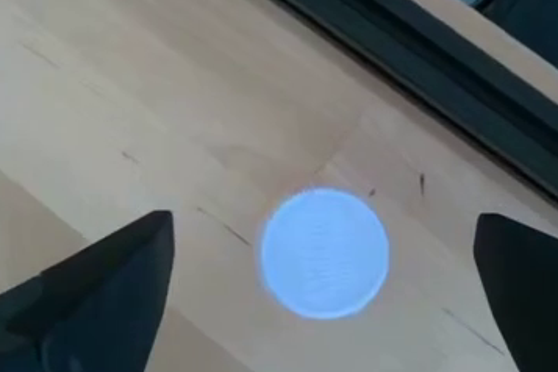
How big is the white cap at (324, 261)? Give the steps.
Actual size ≈ 2.7 cm
Endpoints: (324, 188), (324, 318)
Size in pixels = 318 - 188 = 130 px
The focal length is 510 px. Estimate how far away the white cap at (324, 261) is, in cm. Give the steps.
Depth = focal length · actual size / size in pixels = 510 · 2.7 / 130 = 10.6 cm
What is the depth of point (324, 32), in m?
0.167
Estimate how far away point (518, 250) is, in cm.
9.1
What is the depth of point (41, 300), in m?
0.066
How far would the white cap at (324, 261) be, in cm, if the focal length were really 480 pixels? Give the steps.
Depth = focal length · actual size / size in pixels = 480 · 2.7 / 130 = 10.0 cm
